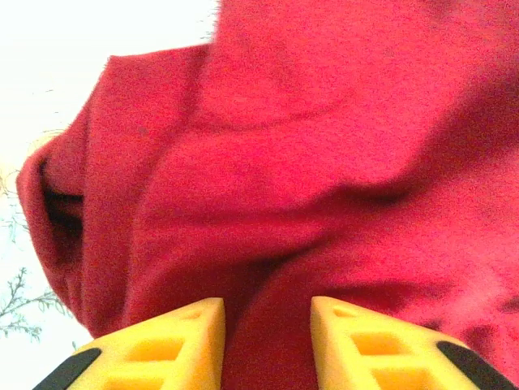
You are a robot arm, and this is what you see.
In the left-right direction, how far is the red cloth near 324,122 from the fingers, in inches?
0.7 inches right.

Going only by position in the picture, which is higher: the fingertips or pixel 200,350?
The fingertips.

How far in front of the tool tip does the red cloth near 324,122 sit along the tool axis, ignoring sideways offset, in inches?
About 1.4 inches.

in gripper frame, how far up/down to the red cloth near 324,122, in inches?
1.9 inches up.

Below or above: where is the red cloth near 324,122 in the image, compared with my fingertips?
Above.

